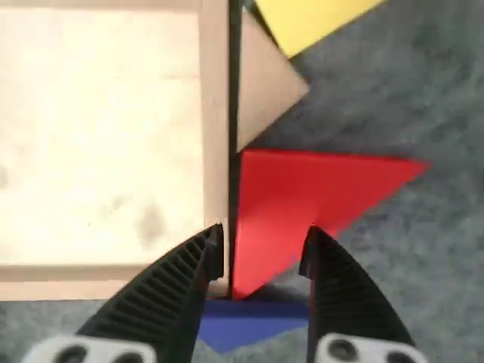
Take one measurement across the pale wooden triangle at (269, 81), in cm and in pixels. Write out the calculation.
Real size ≈ 2.4 cm
Endpoints: (241, 80), (306, 83)
Size in pixels = √((306 − 241)² + (83 − 80)²) = 65 px
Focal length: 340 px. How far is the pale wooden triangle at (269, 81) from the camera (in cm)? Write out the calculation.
Depth = focal length × real size / size in pixels = 340 × 2.4 / 65 = 12.6 cm
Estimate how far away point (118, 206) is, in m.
0.14
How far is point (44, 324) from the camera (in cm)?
17.9
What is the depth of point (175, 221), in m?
0.15
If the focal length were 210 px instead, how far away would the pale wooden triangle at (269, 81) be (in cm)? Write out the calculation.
Depth = focal length × real size / size in pixels = 210 × 2.4 / 65 = 7.8 cm
